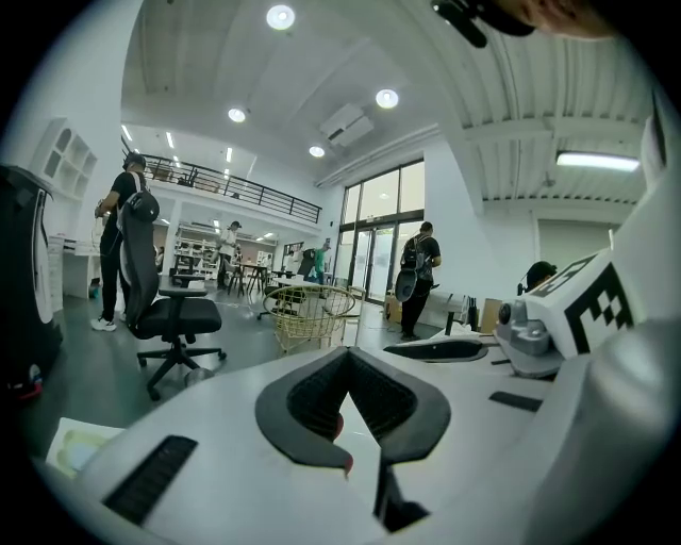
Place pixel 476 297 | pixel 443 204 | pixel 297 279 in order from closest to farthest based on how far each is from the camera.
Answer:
pixel 297 279 < pixel 476 297 < pixel 443 204

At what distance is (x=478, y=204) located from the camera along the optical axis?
2.205m

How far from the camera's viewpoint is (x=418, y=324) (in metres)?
2.887

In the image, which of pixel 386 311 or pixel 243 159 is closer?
pixel 386 311

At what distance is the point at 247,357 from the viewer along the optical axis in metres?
1.107

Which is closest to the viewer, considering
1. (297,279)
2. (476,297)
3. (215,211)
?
(297,279)

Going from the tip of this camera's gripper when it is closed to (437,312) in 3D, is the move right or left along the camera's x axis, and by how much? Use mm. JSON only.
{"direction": "right", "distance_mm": 1766}

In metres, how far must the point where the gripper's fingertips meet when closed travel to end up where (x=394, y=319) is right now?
3.233

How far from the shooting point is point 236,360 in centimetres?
102.2

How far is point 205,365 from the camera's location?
0.837 m

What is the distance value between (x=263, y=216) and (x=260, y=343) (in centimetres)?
467.2

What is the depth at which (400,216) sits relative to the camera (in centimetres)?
400.4

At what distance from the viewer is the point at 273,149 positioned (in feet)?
15.331

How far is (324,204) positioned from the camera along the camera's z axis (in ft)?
20.662

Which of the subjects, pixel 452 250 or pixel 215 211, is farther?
pixel 215 211

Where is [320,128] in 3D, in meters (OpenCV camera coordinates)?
(-0.662, -4.363, 3.919)

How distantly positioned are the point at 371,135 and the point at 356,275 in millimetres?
4425

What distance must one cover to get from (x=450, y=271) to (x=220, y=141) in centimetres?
752.8

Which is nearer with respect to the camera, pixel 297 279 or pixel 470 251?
pixel 297 279

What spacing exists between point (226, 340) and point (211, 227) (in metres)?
5.912

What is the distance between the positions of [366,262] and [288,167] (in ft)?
15.778

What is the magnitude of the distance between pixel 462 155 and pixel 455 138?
0.942ft

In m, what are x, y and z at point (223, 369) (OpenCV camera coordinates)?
(-0.832, 0.698, 0.868)

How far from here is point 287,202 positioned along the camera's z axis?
5.565 meters

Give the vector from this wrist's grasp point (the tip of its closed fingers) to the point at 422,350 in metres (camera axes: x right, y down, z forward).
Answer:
(0.069, 0.023, 0.024)

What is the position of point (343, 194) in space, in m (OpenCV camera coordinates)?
(0.026, -2.899, 5.715)

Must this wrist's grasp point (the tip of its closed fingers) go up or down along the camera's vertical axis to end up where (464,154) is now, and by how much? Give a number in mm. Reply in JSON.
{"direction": "up", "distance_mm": 1362}
